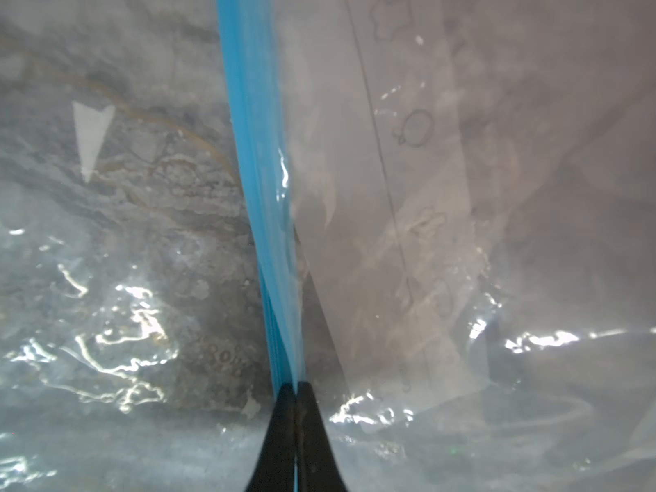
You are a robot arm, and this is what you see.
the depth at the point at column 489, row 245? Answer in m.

About 0.097 m from the camera.

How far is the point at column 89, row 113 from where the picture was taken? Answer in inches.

Roughly 2.5 in from the viewpoint.

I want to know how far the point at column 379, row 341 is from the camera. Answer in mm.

99 mm, roughly.

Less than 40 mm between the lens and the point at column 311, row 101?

no

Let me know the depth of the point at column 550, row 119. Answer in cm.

Close to 9.1 cm.

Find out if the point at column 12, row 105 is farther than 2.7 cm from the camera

yes

